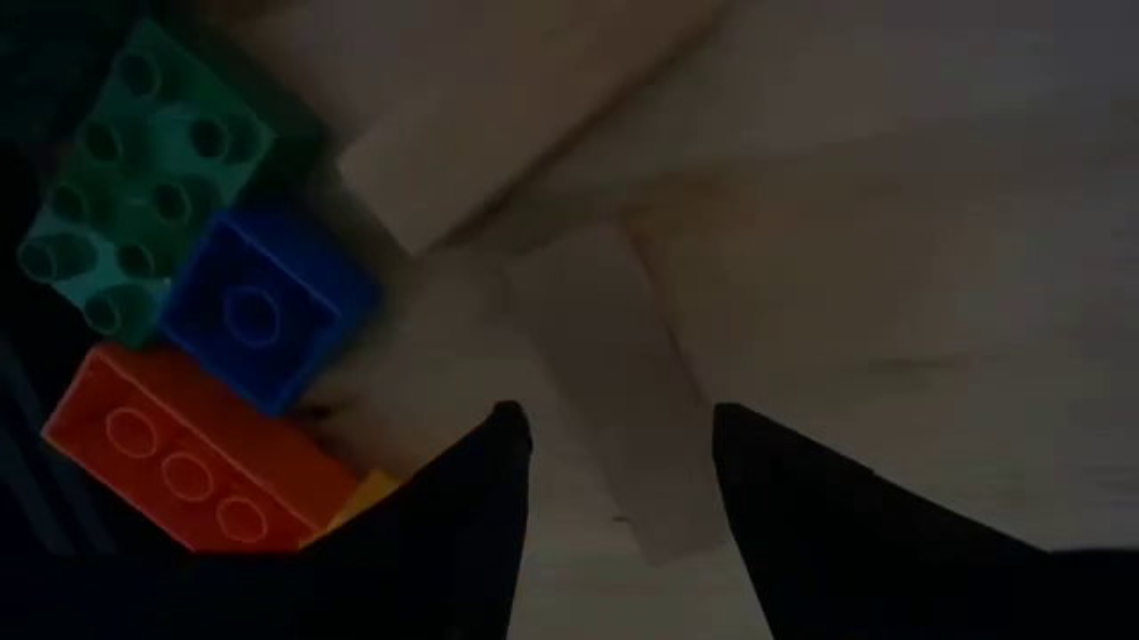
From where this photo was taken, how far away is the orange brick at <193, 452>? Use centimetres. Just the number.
13.1
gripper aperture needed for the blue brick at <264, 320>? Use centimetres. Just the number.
3.3
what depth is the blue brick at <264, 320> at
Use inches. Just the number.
4.8
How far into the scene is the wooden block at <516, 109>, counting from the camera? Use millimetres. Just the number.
108
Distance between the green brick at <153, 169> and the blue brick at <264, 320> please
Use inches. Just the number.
1.4
